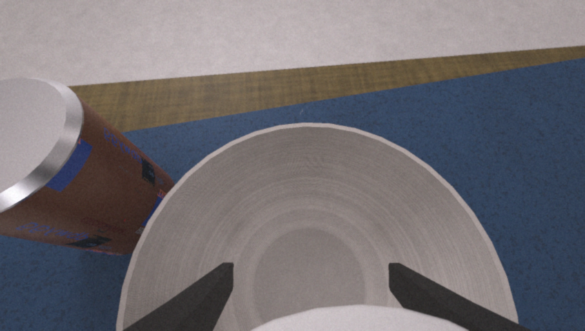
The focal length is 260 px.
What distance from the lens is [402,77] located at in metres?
0.267

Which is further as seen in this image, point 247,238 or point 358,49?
point 358,49

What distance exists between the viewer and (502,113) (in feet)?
0.790

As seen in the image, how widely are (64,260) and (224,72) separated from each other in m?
1.237

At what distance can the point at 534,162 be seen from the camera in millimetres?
219

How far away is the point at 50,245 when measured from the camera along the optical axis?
19.9cm

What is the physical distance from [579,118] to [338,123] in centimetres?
22.0

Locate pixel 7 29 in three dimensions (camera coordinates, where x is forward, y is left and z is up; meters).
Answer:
(1.479, 1.632, 0.777)

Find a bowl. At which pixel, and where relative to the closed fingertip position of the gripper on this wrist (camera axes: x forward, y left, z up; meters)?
(310, 229), offset (0.047, -0.003, 0.015)

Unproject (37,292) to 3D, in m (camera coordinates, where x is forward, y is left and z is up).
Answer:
(0.185, 0.182, -0.091)

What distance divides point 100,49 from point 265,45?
0.893 metres

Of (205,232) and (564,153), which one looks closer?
(205,232)

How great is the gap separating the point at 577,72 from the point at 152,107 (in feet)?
1.406

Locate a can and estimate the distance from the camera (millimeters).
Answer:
(71, 172), 113 millimeters

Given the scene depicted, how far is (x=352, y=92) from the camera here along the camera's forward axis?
26.0cm

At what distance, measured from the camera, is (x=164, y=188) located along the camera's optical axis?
0.618 ft

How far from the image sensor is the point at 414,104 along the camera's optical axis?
248 mm

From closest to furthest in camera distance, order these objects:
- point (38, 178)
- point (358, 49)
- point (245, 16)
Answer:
point (38, 178) → point (358, 49) → point (245, 16)

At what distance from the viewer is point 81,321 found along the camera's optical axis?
6.94 inches
